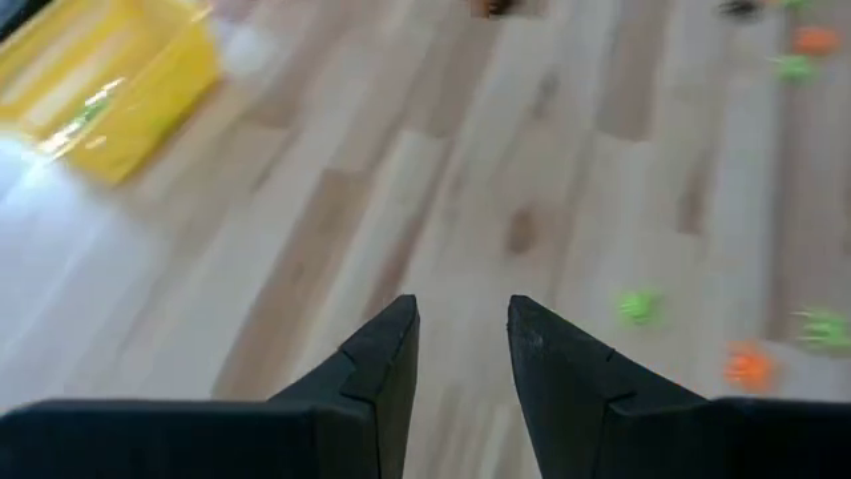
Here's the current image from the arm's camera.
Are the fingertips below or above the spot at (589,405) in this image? Above
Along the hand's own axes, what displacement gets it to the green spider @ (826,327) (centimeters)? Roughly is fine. Right by 23 cm; down by 8 cm; forward by 13 cm
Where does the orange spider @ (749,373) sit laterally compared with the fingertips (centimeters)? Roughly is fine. Right by 18 cm
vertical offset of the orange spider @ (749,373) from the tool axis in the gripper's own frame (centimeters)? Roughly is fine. Down by 10 cm
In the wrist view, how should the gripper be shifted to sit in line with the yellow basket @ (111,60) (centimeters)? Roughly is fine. Left by 28 cm; up by 8 cm
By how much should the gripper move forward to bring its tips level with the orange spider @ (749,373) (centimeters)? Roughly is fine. Around 11 cm
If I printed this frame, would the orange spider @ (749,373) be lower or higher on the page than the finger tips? Lower
